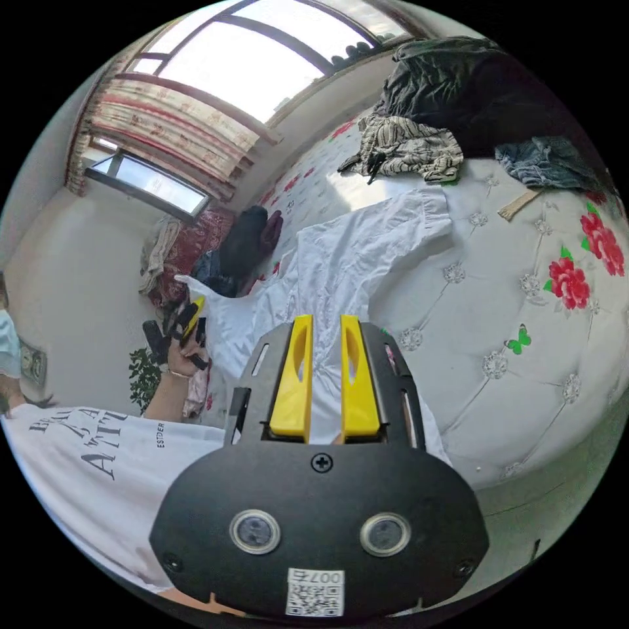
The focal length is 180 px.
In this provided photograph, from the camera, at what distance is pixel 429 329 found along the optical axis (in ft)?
0.907

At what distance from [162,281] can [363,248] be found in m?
1.834

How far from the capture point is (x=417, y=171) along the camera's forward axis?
0.380 meters

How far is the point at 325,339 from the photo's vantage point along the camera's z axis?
429 mm

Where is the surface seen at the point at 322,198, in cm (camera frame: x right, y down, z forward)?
(3.3, -54.3, 71.0)

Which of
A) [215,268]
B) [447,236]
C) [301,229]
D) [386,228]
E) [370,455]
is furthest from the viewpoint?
[215,268]

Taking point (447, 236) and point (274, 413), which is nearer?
point (274, 413)

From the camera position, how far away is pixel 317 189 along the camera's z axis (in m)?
0.797

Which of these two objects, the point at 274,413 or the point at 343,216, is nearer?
the point at 274,413

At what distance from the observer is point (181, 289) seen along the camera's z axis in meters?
1.403

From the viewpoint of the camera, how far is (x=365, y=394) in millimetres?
70

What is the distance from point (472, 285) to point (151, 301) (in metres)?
2.428

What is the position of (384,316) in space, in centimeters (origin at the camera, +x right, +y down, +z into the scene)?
(13.6, -1.0, 34.6)

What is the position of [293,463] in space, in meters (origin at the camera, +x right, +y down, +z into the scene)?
(-0.006, 0.042, 0.044)

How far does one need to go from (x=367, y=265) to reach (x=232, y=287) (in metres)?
0.881

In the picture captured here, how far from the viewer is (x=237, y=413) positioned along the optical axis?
6.3cm

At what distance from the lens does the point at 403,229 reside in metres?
0.375

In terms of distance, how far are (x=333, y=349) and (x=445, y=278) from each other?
10.79 inches

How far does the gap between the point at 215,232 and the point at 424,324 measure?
86.68 inches

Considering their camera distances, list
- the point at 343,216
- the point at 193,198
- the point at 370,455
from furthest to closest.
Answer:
the point at 193,198 > the point at 343,216 > the point at 370,455

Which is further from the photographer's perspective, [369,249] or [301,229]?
[301,229]

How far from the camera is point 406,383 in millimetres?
71

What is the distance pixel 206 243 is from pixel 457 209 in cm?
210.1
